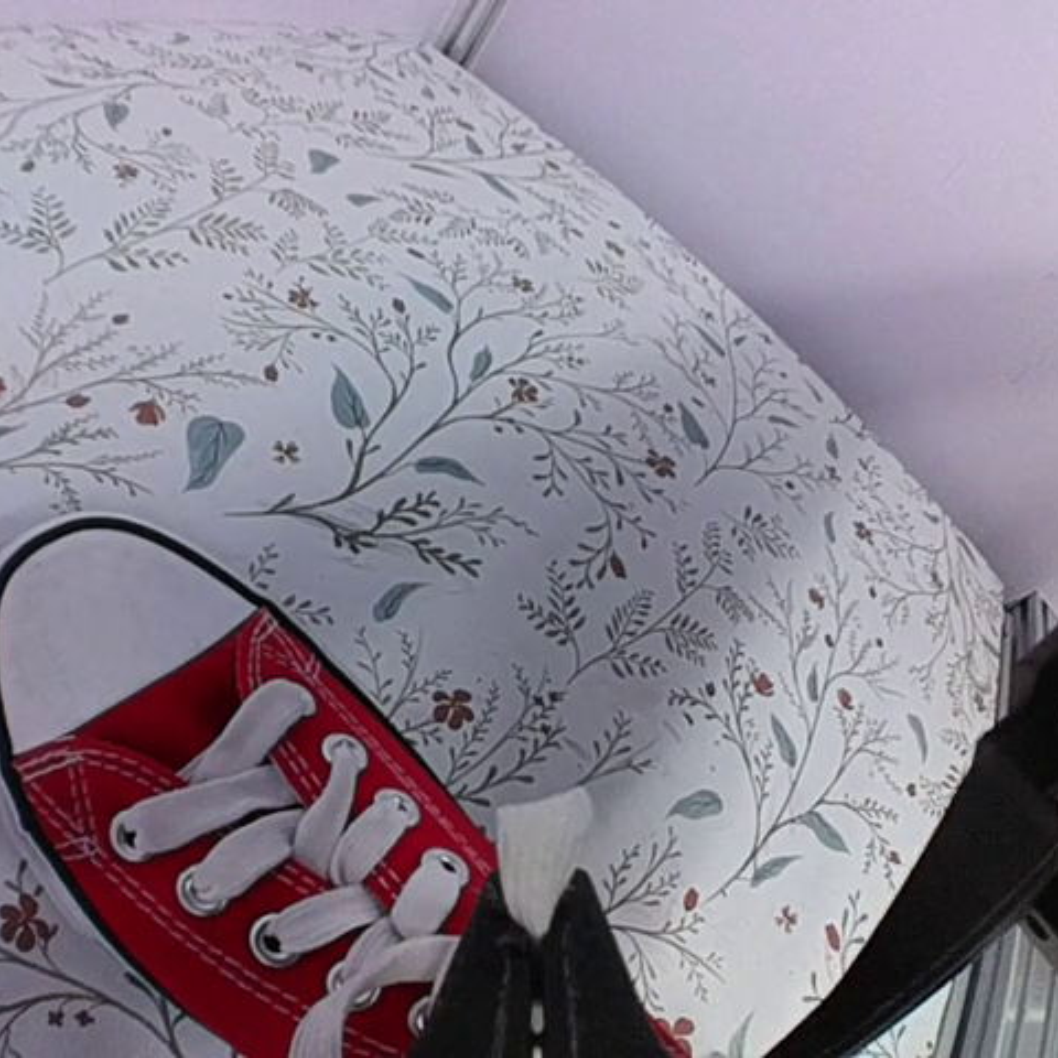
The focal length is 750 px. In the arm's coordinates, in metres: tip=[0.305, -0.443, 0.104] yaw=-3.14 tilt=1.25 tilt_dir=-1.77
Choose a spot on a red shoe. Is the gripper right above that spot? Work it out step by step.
Red shoe: pixel (212, 799)
Going straight down, the gripper lands at: (425, 941)
Error right in the picture: about -0.042 m
Error up in the picture: about 0.020 m
Picture right, in the arm's axes = (cos(yaw), sin(yaw)) = (cos(-3.14), sin(-3.14)) = (-1.000, -0.002)
Picture up, in the arm's axes = (-sin(yaw), cos(yaw)) = (0.002, -1.000)
Move = error right * picture right + error up * picture up = -0.042 * (-1.000, -0.002) + 0.020 * (0.002, -1.000) = (0.042, -0.020) m
Target = tip + move = (0.305, -0.443) + (0.042, -0.020) = (0.347, -0.463) m
Distance to move = sqrt(0.042^2 + (-0.020)^2) = 0.047 m
Lined up (within 0.02 m)? 0.047 >= 0.02, so no
